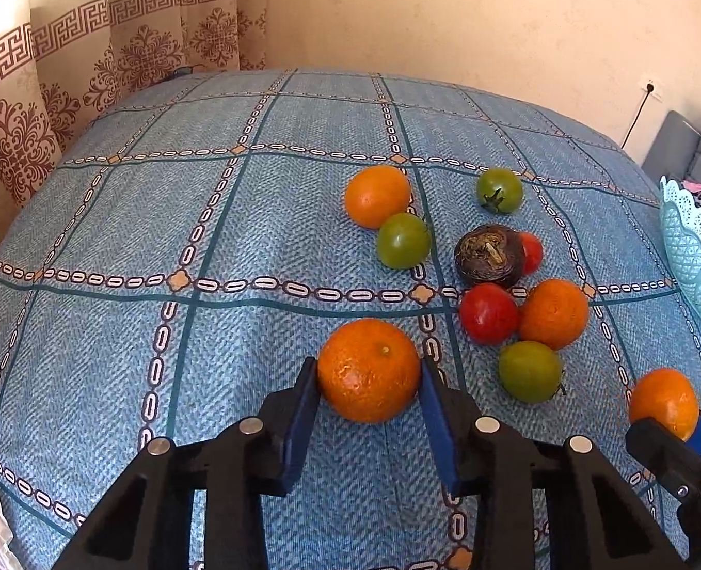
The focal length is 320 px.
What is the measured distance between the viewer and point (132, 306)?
135 millimetres

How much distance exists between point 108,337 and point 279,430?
0.368 ft

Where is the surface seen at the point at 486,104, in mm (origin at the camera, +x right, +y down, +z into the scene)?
(190, -260, 370)

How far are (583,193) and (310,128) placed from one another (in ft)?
0.862

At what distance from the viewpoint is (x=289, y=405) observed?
0.297ft

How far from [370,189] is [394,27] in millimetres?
979

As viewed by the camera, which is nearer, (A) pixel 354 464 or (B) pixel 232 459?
(B) pixel 232 459

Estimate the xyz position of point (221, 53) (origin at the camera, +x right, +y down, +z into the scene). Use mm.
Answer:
(-297, -511, 524)

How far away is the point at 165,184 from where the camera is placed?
19.6 cm

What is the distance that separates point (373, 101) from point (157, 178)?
238mm

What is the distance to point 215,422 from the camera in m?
0.109

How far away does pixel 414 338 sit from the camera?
0.471 feet

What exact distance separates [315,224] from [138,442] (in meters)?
0.148

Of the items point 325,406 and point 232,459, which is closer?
point 232,459

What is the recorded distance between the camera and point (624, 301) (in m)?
0.167

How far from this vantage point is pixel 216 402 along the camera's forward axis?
0.115m

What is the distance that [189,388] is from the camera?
11.7 centimetres

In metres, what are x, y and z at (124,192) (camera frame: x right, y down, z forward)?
(-0.171, -0.068, 0.187)

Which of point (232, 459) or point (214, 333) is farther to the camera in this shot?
point (214, 333)

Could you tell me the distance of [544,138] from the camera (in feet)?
1.027

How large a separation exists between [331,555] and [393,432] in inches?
2.28

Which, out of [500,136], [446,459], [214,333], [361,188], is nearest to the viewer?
[446,459]

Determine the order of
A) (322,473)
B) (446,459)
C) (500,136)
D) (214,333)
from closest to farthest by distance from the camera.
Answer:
1. (446,459)
2. (322,473)
3. (214,333)
4. (500,136)
